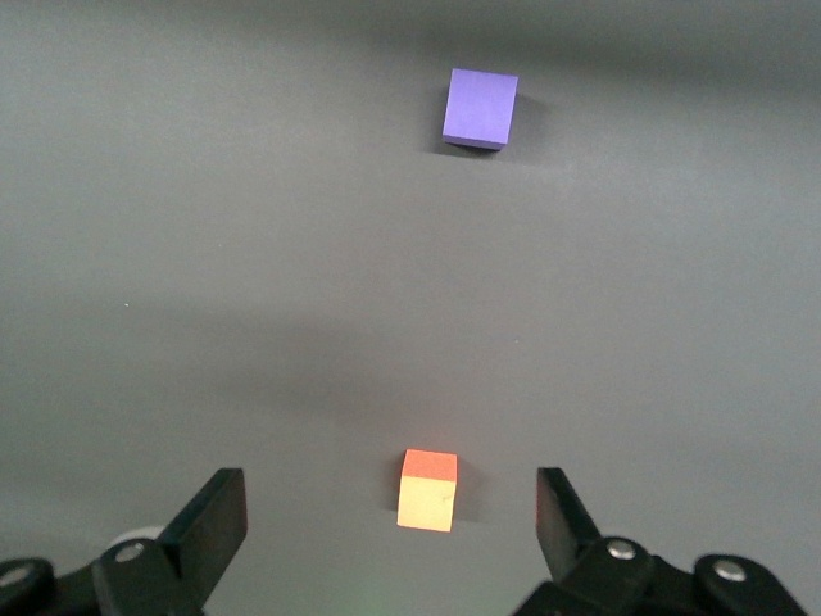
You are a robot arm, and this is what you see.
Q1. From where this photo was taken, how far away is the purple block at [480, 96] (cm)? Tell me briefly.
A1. Approximately 45.7 cm.

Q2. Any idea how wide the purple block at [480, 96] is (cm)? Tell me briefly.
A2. I'd say 5.9 cm.

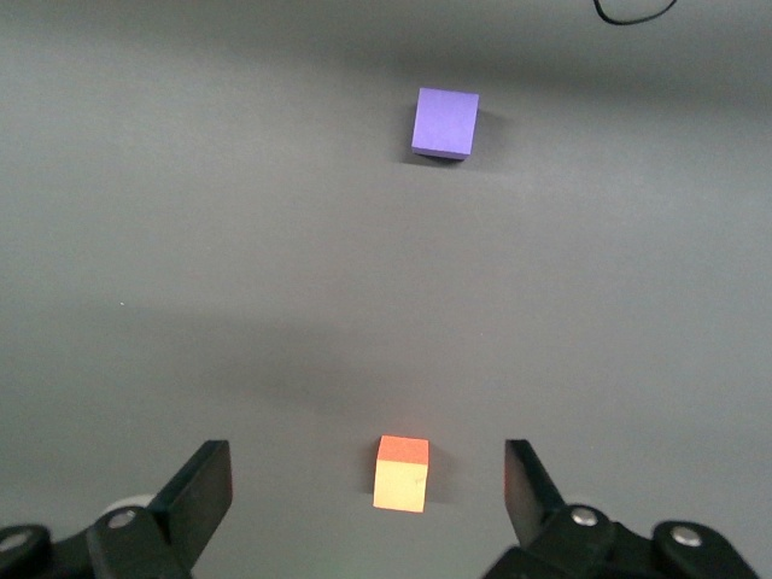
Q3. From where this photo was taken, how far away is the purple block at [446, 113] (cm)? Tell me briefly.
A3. Approximately 47.7 cm.

